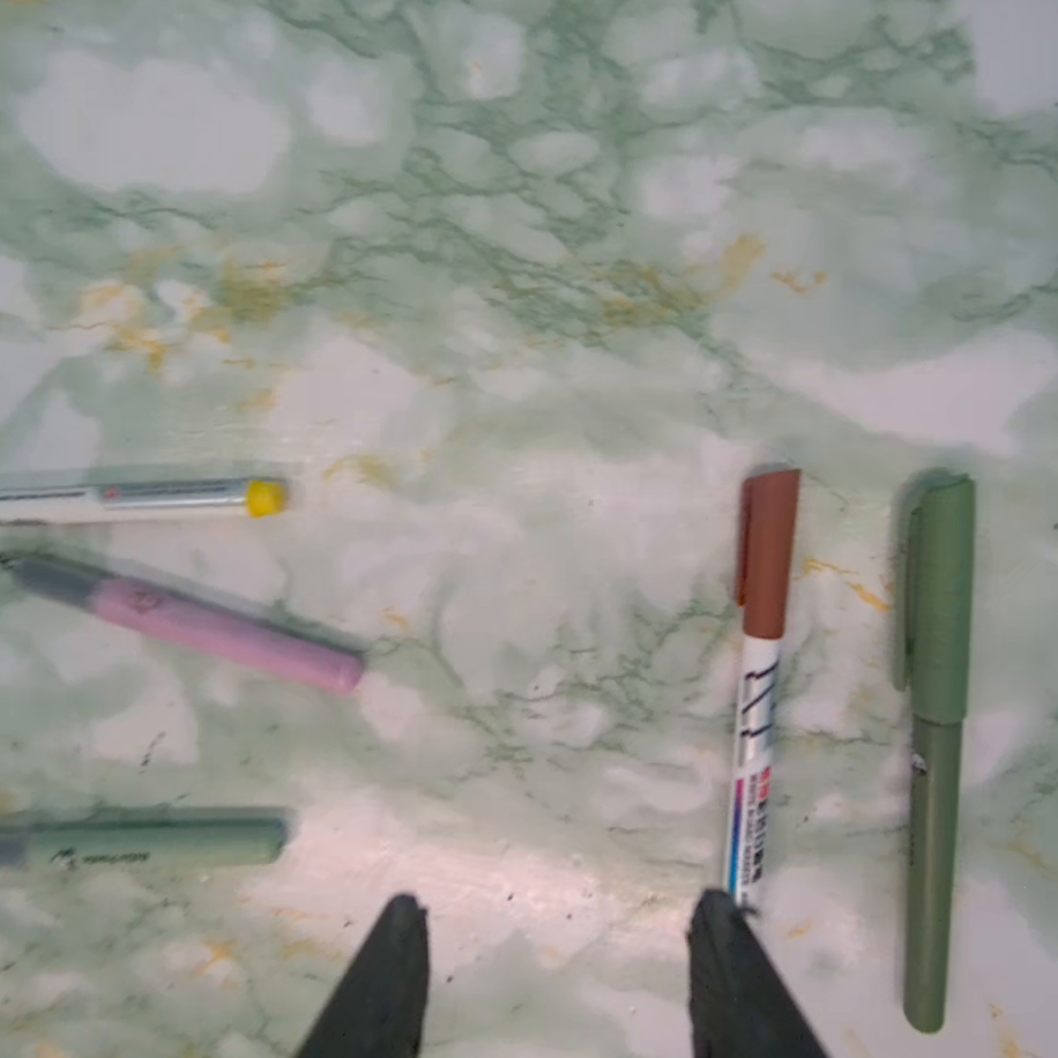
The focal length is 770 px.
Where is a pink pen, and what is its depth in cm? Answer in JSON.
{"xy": [125, 602], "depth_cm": 22.8}
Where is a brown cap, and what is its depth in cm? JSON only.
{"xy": [772, 491], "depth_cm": 19.7}
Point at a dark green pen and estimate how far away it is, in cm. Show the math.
Position in the image: (941, 520)
Endpoints: (915, 1027), (940, 483)
Apparent span = √((940 − 915)² + (1027 − 483)²) = 545 px
Real span ≈ 13.5 cm
Depth = focal length × real span / apparent span = 770 × 13.5 / 545 = 19.1 cm
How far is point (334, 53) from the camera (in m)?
0.214
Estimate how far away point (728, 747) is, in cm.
21.3
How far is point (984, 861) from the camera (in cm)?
20.5
